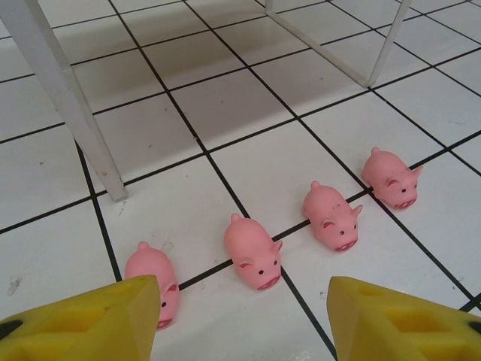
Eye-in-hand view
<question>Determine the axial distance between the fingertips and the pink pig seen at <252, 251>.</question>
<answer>I'd say 7.8 centimetres.</answer>
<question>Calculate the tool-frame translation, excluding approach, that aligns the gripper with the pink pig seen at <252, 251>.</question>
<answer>Shift 0.7 centimetres right and 4.8 centimetres down.</answer>
